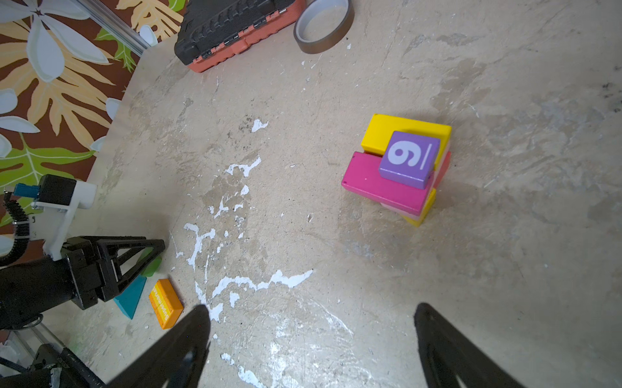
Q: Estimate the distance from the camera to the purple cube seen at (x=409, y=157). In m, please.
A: ~0.142m
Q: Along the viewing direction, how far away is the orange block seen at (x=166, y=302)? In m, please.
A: ~0.288m
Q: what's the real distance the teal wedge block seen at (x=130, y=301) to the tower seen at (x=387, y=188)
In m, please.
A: ~0.399m
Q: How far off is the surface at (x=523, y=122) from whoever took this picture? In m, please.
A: ~0.183m
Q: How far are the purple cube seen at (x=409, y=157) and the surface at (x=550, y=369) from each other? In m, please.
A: ~0.154m
